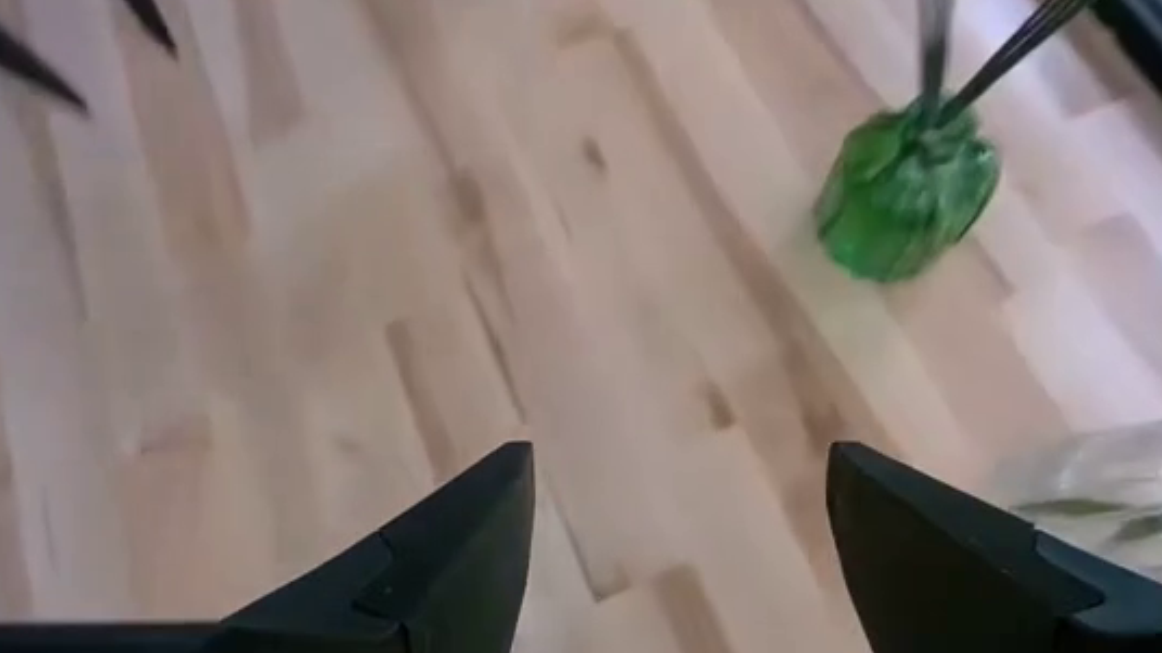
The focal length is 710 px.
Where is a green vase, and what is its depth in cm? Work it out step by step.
Position in the image: (911, 181)
Edges: (828, 249), (977, 127)
Span in pixels = sqrt((977 - 828)**2 + (249 - 127)**2) = 193 px
Physical span ~ 7.9 cm
Depth = focal length * physical span / span in pixels = 710 * 7.9 / 193 = 29.1 cm
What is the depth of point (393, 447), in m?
0.31
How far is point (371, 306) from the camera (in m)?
0.34
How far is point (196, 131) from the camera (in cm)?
37.0
